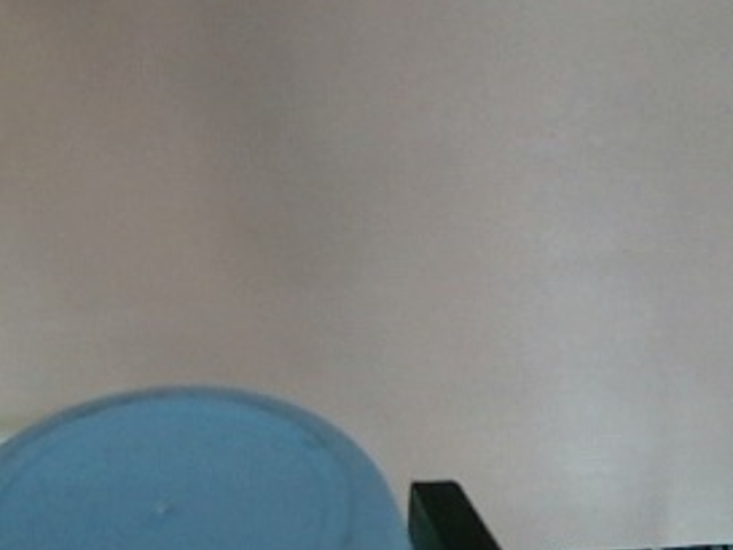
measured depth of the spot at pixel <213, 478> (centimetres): 15
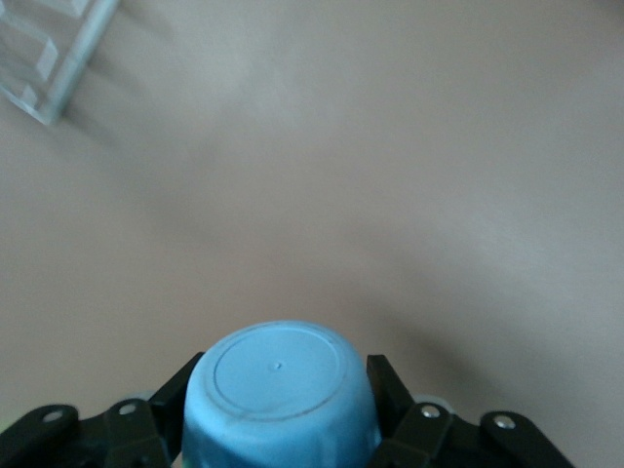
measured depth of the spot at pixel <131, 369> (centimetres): 52
